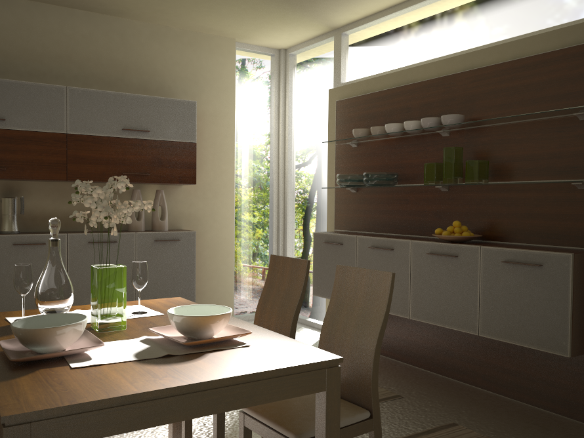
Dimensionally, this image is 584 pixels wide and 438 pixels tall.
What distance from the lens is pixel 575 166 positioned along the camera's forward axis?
346cm

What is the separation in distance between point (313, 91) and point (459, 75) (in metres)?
2.11

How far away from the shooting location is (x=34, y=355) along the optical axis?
1.87 m

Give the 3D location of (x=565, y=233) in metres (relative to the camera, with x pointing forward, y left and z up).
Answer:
(3.51, -1.67, -0.09)

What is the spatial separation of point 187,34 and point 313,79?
134 centimetres

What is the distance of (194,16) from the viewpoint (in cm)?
538

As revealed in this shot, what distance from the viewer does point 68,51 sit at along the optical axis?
5.20 metres

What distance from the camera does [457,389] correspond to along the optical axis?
13.3ft

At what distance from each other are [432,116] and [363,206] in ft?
3.53

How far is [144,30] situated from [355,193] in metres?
2.53

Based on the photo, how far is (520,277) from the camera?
339 centimetres

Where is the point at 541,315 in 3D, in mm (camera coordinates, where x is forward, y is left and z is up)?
(3271, -1417, -549)

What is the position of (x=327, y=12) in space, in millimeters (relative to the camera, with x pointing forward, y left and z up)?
(5181, -319, 1842)

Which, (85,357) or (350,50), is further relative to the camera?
(350,50)

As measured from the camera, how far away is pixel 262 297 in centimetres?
307

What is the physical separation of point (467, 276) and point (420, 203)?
0.96m

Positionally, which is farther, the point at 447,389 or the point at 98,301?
the point at 447,389

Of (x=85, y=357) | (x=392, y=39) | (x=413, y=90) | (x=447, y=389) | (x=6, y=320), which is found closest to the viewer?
(x=85, y=357)

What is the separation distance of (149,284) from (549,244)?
11.1 ft

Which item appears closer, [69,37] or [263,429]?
[263,429]

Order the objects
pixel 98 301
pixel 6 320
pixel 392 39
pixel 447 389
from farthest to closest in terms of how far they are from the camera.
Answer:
pixel 392 39, pixel 447 389, pixel 6 320, pixel 98 301

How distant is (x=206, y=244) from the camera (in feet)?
19.6

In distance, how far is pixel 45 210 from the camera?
514 cm
